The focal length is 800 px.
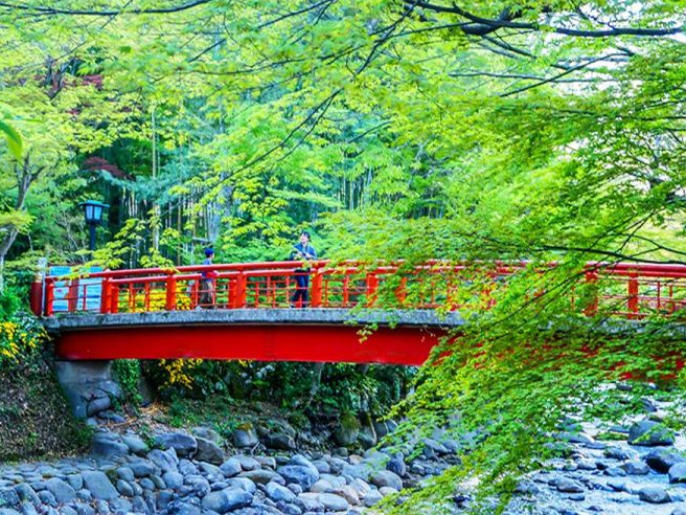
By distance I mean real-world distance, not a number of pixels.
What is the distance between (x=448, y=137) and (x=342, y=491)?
32.5 feet

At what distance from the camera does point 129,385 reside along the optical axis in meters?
16.6

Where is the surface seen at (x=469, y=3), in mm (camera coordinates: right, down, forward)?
(749, -1508, 4725)

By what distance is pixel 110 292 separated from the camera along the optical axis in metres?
15.6

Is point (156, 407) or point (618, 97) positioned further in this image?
point (156, 407)

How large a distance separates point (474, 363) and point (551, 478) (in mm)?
10670

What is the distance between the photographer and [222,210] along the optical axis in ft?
69.8

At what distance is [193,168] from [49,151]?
33.1ft

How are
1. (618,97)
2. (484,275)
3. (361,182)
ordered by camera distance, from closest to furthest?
(618,97), (484,275), (361,182)

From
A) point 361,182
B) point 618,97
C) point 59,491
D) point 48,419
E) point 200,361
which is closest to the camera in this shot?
point 618,97

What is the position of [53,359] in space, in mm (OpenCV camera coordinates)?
(-5679, 2000, 15688)

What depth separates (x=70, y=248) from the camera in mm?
24610

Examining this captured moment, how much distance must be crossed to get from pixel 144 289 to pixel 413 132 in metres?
10.2

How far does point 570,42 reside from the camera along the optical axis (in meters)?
6.36

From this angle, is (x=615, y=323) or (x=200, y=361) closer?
(x=615, y=323)

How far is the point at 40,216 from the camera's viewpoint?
23.1 m

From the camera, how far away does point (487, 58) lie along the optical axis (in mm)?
12160

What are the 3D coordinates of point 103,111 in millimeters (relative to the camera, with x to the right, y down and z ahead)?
(-4914, -2988, 16205)

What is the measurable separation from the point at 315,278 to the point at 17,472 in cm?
550

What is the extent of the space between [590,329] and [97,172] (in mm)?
21892

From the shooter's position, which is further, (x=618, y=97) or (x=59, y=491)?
(x=59, y=491)

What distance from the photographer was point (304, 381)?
19.5 metres

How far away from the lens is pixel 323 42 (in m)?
4.86
